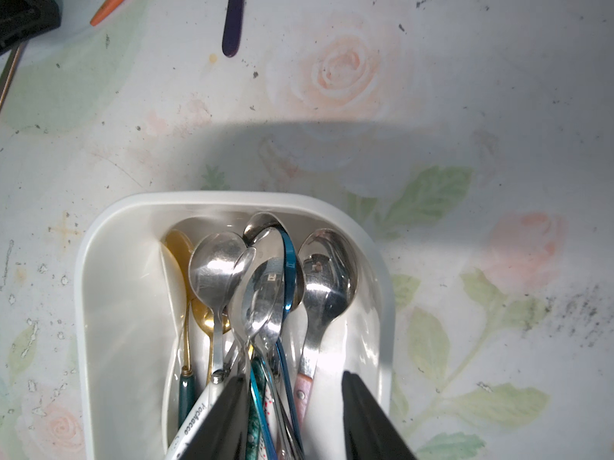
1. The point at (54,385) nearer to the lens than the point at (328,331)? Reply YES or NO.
NO
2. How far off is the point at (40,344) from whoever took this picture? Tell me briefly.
Estimated at 21.4cm.
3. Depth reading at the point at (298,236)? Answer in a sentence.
It's about 16.8cm away.
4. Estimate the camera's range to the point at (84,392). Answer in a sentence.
It's 13.4cm away.
